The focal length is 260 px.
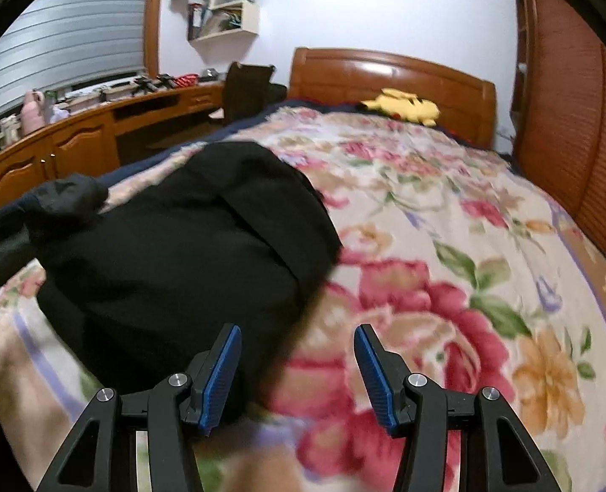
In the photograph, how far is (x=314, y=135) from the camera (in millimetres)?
1006

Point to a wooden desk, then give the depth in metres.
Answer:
(88, 137), 0.837 metres

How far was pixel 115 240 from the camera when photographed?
149mm

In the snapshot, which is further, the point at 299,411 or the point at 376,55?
the point at 376,55

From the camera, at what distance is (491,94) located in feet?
3.713

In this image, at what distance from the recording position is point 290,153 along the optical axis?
733mm

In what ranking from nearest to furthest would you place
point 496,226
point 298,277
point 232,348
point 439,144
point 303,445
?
point 232,348 → point 303,445 → point 298,277 → point 496,226 → point 439,144

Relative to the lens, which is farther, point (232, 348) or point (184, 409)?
point (232, 348)

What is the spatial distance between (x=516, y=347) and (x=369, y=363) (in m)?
0.223

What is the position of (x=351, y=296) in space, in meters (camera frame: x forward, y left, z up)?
(0.254, -0.048, -0.050)

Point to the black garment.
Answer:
[198, 251]

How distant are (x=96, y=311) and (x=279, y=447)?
5.66 inches

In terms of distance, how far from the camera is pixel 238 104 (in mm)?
1275

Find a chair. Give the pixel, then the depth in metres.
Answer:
(249,90), 1.295 metres

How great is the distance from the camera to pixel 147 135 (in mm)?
1241

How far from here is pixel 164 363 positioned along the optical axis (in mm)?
123

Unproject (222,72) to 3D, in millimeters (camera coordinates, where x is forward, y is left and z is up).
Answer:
(1689, 623, 1392)

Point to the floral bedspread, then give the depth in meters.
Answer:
(447, 238), 0.338 meters

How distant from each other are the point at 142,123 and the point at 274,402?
1519 millimetres

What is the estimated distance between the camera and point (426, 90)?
1268mm
